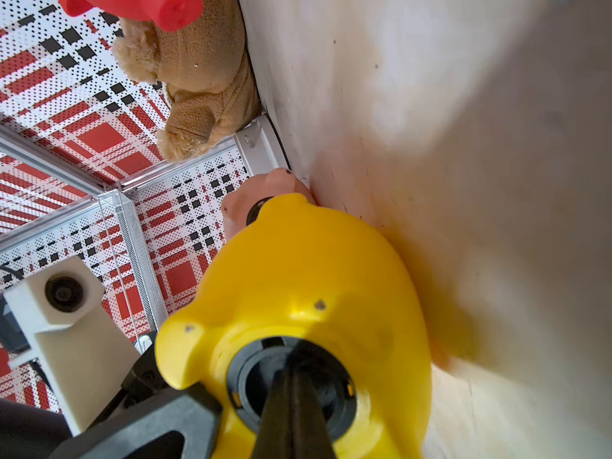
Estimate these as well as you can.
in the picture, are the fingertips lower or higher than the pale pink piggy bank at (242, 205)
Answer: lower
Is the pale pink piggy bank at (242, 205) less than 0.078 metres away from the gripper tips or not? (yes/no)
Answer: no
